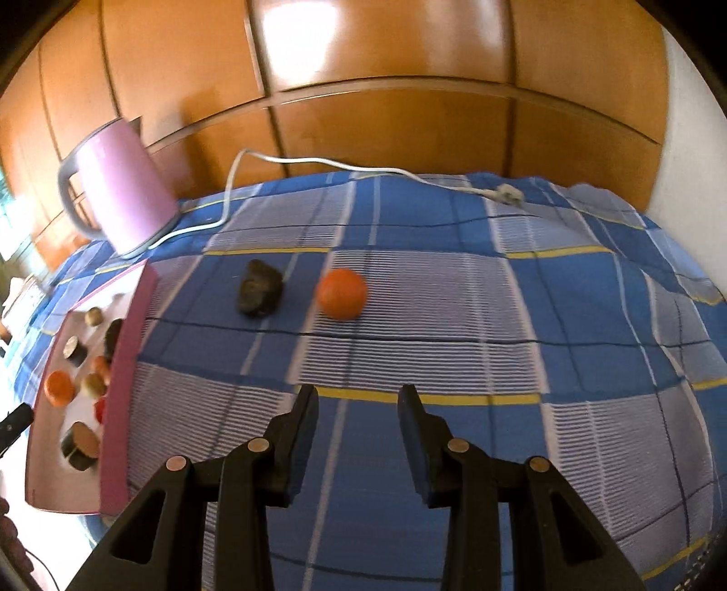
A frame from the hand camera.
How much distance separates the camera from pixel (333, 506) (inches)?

approx. 4.9 in

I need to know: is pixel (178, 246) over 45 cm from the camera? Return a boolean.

false

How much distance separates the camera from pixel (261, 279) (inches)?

approx. 8.5 in

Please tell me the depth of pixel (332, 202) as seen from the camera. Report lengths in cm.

approx. 34.9 cm

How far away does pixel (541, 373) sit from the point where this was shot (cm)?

approx. 16.1 cm

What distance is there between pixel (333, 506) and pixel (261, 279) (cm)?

approx. 17.3 cm

